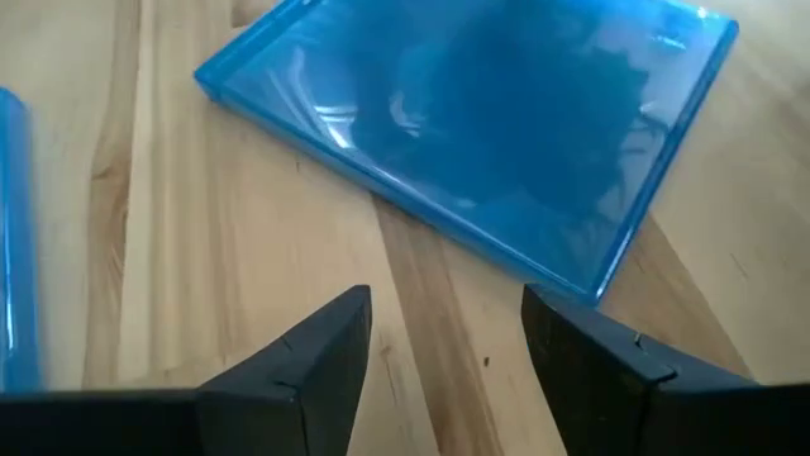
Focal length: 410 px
[INFO] the blue case @ x=481, y=139 distance from fingertips: 7 centimeters
